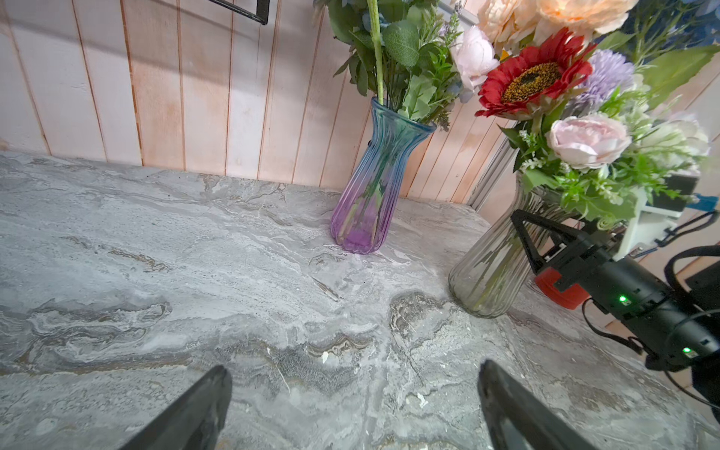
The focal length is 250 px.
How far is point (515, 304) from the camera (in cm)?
47.3
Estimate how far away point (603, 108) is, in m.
0.236
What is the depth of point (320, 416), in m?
0.236
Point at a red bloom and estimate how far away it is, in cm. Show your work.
Location: (533, 75)
Endpoints: (518, 54), (552, 107)
Size in the image = √((552 − 518)² + (107 − 54)²) = 63 px
Actual size ≈ 6.0 cm
Distance = focal length × actual size / size in the image = 250 × 6.0 / 63 = 23.8 cm
